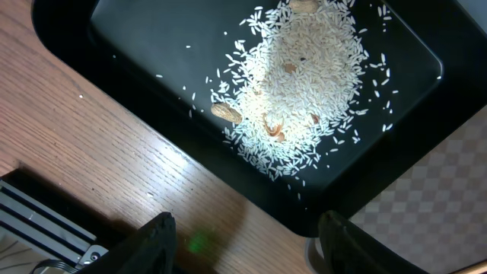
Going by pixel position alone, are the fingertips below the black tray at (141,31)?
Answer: Yes.
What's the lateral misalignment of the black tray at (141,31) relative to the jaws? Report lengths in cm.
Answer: From here, 8.3 centimetres to the left.
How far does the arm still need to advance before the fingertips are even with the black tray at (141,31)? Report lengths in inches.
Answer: Still 5.6 inches.
